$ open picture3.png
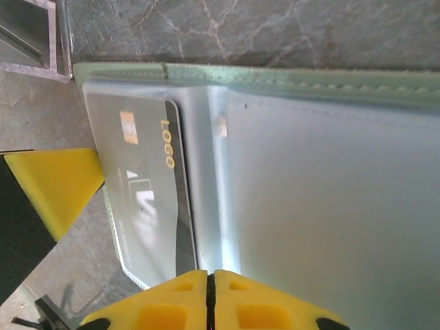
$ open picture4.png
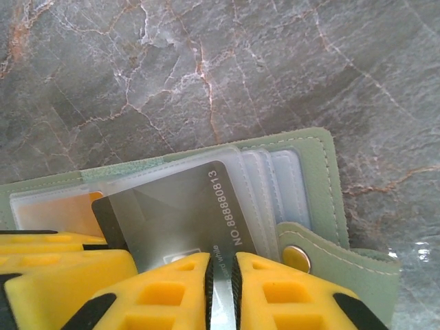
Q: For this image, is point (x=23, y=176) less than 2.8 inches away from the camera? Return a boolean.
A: false
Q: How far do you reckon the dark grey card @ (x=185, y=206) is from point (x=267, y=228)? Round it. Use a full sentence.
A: The dark grey card @ (x=185, y=206) and point (x=267, y=228) are 1 inch apart.
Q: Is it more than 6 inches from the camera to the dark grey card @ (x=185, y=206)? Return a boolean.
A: false
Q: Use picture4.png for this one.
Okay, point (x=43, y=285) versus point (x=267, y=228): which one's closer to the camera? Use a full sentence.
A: Depth-wise, of point (x=43, y=285) and point (x=267, y=228), the nearer is point (x=43, y=285).
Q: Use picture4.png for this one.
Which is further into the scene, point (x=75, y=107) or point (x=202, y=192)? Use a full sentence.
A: Comparing how far point (x=75, y=107) and point (x=202, y=192) are from the camera, the farther is point (x=75, y=107).
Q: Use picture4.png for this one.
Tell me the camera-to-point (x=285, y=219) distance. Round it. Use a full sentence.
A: Along the camera's viewing axis, point (x=285, y=219) is 4 inches out.
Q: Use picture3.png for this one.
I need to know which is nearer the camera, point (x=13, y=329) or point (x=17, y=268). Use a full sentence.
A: Measured from the camera, the closer of point (x=13, y=329) and point (x=17, y=268) is point (x=17, y=268).
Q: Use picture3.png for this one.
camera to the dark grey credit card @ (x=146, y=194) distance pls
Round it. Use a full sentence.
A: Looking through the camera, the dark grey credit card @ (x=146, y=194) is about 4 inches away.
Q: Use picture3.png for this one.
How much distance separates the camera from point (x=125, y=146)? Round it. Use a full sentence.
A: Along the camera's viewing axis, point (x=125, y=146) is 5 inches out.
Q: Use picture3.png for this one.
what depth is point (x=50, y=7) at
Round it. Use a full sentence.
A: Along the camera's viewing axis, point (x=50, y=7) is 5 inches out.
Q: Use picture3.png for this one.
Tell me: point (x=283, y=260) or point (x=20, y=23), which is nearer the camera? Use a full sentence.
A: Of point (x=283, y=260) and point (x=20, y=23), the camera is closer to point (x=283, y=260).
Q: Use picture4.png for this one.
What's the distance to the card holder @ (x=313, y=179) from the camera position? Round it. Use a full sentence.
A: The camera sees the card holder @ (x=313, y=179) at a depth of 3 inches.
